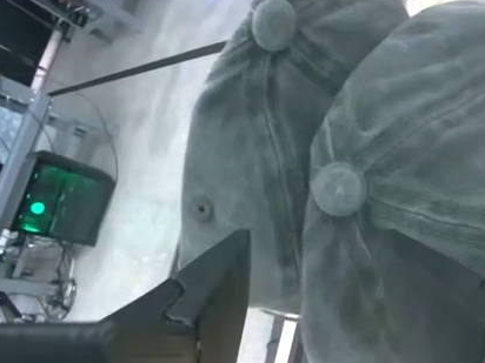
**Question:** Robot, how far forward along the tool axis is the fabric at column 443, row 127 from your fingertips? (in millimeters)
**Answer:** 22 mm

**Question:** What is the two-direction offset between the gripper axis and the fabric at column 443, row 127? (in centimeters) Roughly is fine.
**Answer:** 4 cm to the right, 3 cm up

